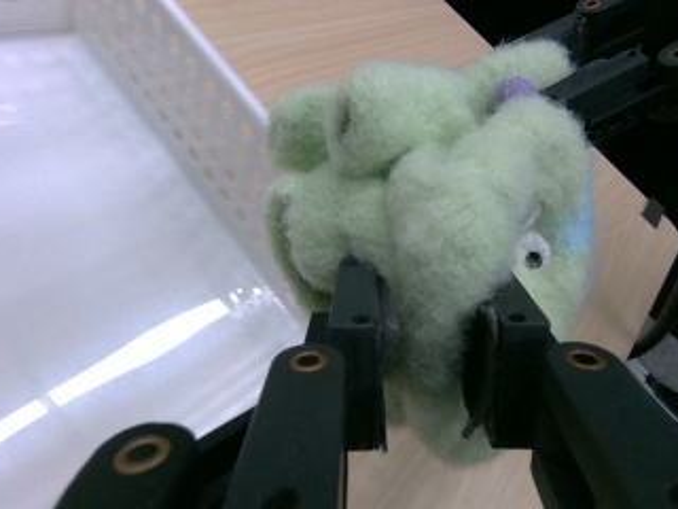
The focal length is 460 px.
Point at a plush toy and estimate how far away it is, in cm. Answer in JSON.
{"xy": [433, 160], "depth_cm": 8.7}
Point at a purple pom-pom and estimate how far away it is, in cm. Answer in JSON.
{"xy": [513, 88], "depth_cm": 10.6}
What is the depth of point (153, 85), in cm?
25.1
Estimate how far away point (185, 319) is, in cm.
22.6
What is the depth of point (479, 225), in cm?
7.8
